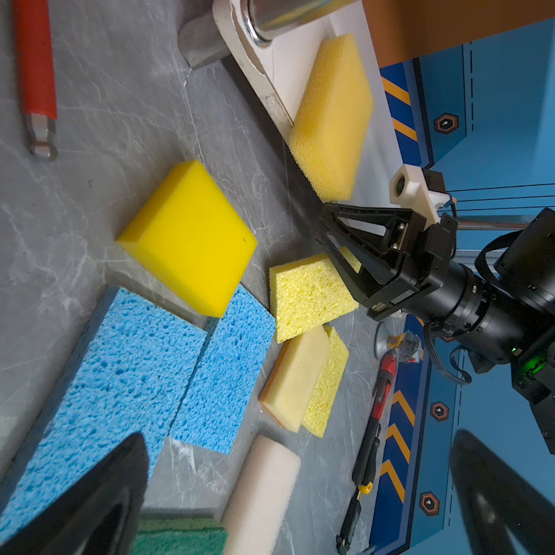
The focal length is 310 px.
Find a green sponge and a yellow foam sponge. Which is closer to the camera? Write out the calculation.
Green sponge: at (180, 536), depth ≈ 22.7 cm
Yellow foam sponge: at (186, 236), depth ≈ 20.6 cm
Depths: 20.6 < 22.7
Closer to the camera: yellow foam sponge
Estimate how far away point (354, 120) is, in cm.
27.8
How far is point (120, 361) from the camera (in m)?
0.18
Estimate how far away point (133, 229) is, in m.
0.19
